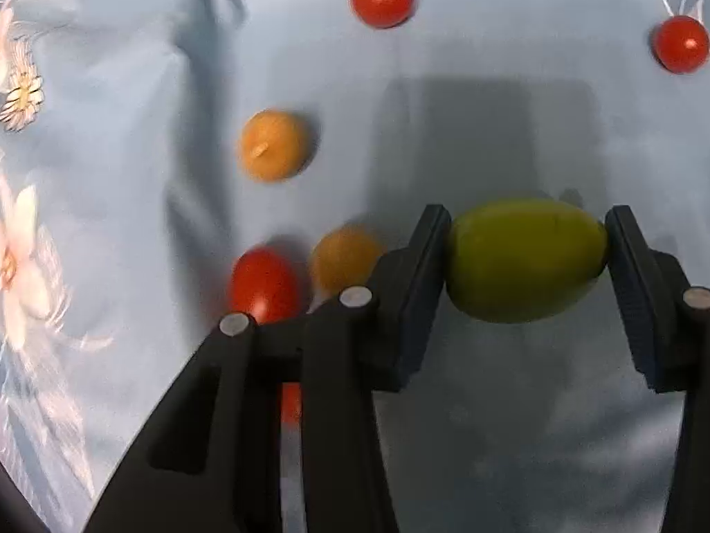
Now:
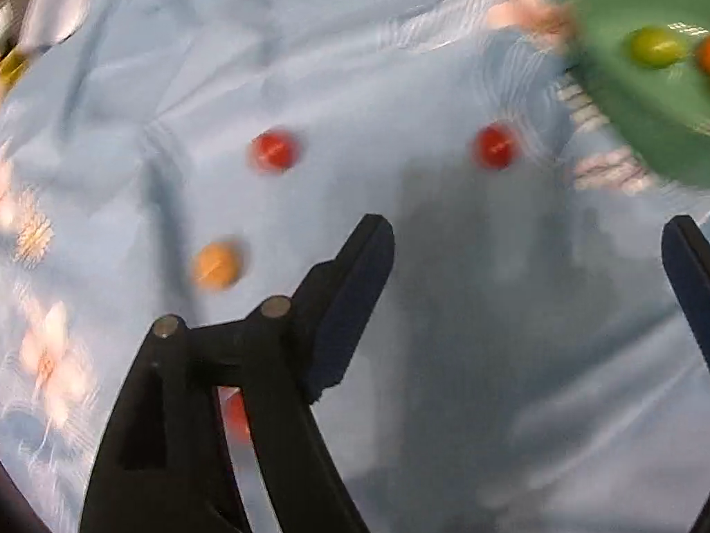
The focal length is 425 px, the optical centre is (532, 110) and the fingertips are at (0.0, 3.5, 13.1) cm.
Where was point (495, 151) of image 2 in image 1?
[688, 47]
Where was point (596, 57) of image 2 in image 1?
out of view
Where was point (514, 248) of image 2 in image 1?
[702, 168]
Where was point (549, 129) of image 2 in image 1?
out of view
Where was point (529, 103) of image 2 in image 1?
[706, 8]
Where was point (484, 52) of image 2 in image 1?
out of view
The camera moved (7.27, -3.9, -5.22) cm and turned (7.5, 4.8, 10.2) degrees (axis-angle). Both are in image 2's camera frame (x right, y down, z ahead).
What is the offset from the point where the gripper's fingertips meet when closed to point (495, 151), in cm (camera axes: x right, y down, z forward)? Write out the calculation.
Same point in image 1: (688, 47)
Lens distortion: small
With the camera's turn undone = (688, 47) rotated by (-7.5, -4.8, -10.2) degrees = (639, 81)
Parallax in x = 639 − 495 = 144 px
Pixels from centre = 639 − 532 = 107 px
Depth = (focal length × move right − pixels from centre × move ahead) ÷ parallax = (425 × 7.27 − 107 × (-5.22)) ÷ 144 = (3089.75 − (-558.54)) ÷ 144 = 3648.29 ÷ 144 = 25.3 cm
Right of the camera = (x − centre x) × depth ÷ focal length = (495 − 532) × 25.3 ÷ 425 = -2.2 cm
Down from the camera = (y − centre y) × depth ÷ focal length = (151 − 110) × 25.3 ÷ 425 = 2.4 cm
From the fingertips = (right, down, depth) − fingertips = (-2.2, 2.4, 25.3) − (0.0, 3.5, 13.1) = (-2.2, -1.1, 12.2) cm
Would closing now pinch that exact spot? no
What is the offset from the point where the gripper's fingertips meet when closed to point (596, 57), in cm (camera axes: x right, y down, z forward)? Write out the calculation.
Same point in image 1: out of view, so can't triangulate
Depth by eye ≈ 23.6 cm
Right of the camera = (x − centre x) × depth ÷ focal length = (596 − 532) × 23.6 ÷ 425 = 3.6 cm
Down from the camera = (y − centre y) × depth ÷ focal length = (57 − 110) × 23.6 ÷ 425 = -2.9 cm
From the fingertips = (right, down, depth) − fingertips = (3.6, -2.9, 23.6) − (0.0, 3.5, 13.1) = (3.6, -6.4, 10.5) cm
Would closing now pinch that exact spot? no
